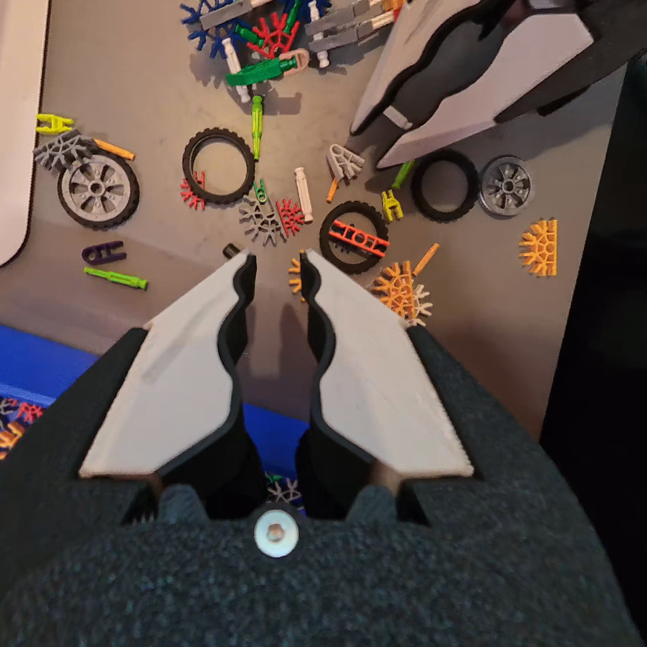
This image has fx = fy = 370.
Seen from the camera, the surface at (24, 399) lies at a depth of 12.2 cm.
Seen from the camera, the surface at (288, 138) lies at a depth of 22.6 cm.
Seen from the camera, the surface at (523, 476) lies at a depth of 6.9 cm.
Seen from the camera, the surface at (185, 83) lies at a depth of 20.7 cm.
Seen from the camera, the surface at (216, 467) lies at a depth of 7.0 cm.
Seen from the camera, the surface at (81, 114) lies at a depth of 19.7 cm.
